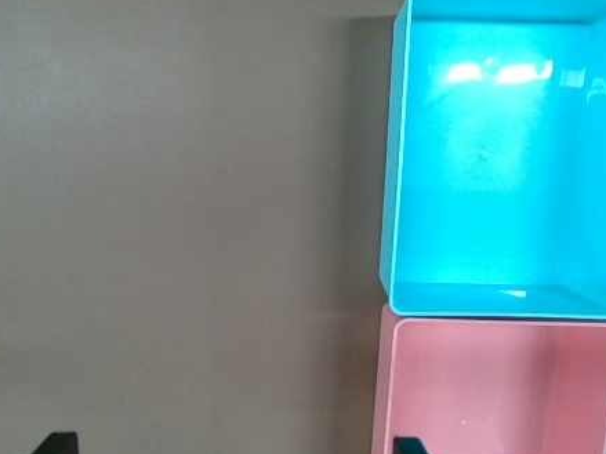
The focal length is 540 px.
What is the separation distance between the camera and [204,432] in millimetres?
650

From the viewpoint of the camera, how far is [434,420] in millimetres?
663

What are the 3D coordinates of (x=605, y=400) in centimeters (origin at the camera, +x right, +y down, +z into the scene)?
(32.5, 18.8, 58.0)

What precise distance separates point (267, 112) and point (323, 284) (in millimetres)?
209

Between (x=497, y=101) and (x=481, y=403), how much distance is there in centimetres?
36.4

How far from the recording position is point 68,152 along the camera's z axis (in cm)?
59.5

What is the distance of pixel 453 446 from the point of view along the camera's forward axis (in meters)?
0.67

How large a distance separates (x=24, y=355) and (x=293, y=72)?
46.3 centimetres

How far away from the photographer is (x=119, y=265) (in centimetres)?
61.6

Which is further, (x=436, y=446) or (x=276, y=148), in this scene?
(x=436, y=446)

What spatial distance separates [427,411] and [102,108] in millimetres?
529

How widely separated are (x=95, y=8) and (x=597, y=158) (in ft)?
1.86

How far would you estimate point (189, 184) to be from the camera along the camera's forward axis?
609mm

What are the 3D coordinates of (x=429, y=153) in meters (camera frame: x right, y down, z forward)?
(0.144, -0.083, 0.621)

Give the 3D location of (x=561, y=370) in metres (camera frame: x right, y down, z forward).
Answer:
(0.313, 0.175, 0.655)

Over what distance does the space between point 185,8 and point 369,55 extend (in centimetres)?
20.7

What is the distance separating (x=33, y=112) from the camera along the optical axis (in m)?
0.59

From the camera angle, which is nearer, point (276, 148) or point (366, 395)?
point (276, 148)

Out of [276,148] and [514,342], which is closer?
[276,148]

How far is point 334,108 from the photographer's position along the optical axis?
60.8 centimetres

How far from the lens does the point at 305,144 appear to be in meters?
0.61
